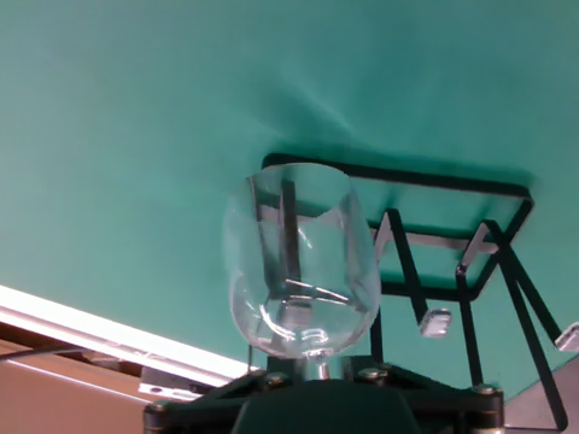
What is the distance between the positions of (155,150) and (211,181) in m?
0.044

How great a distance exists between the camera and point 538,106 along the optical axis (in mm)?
345

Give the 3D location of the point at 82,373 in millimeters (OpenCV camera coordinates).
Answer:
(-680, 516, 1854)

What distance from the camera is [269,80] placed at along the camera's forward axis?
13.38 inches

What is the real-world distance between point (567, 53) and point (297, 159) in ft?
0.596

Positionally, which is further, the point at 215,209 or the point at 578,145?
the point at 215,209

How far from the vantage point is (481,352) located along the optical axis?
1.794 feet

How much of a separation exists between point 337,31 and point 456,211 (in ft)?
0.545

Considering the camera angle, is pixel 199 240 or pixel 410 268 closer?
pixel 410 268

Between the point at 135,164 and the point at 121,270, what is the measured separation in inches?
4.66

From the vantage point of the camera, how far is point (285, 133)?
366 mm

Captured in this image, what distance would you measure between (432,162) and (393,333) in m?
0.211

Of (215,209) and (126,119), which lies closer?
(126,119)

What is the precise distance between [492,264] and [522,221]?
5.3cm

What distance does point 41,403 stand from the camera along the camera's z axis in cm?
177.3

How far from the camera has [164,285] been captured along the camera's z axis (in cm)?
48.2

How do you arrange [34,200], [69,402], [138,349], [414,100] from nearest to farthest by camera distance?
[414,100] → [34,200] → [138,349] → [69,402]

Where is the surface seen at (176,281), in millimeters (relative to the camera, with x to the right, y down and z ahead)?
(-97, 56, 477)

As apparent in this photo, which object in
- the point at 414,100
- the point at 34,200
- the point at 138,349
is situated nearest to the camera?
the point at 414,100

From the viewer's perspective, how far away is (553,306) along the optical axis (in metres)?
0.492

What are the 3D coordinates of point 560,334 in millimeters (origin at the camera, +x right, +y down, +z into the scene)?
(133, 58, 259)

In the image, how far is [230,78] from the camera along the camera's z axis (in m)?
0.340

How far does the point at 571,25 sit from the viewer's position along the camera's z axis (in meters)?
0.309
